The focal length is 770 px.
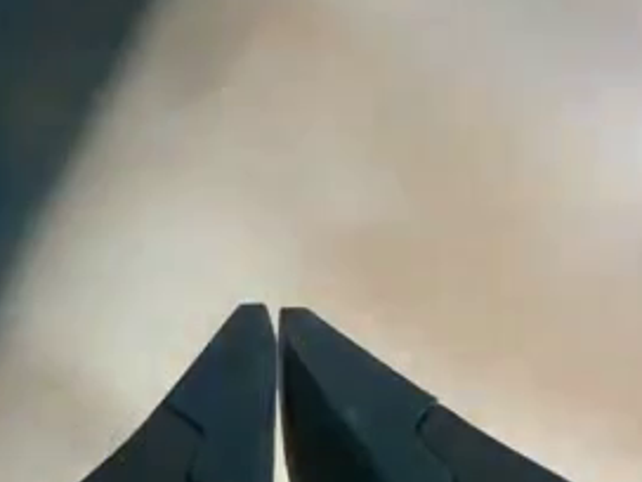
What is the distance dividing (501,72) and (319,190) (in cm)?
3.9

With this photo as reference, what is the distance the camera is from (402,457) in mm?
68

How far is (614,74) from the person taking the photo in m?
0.141

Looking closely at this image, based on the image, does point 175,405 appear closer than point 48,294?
Yes

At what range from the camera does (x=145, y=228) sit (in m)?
0.156

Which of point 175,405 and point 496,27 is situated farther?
point 496,27

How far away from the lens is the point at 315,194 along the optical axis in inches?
5.92

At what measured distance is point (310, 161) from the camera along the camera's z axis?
15.0 cm

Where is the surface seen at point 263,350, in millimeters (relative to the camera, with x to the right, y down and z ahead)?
(-7, 13, 90)

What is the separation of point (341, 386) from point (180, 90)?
0.090 m

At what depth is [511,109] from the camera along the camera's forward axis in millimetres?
144

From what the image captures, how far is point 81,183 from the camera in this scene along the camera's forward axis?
157 mm

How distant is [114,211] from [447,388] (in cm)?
7.4

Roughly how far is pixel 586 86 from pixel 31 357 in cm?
12.2

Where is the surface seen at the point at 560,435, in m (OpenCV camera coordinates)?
(0.042, 0.035, 0.148)

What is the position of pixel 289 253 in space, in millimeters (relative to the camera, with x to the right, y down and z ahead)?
(-7, 2, 152)

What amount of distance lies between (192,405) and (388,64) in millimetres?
89

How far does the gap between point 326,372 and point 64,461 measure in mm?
102

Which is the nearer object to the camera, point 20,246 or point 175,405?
point 175,405

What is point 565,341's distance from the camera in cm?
14.6

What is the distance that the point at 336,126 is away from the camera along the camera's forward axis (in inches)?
5.85
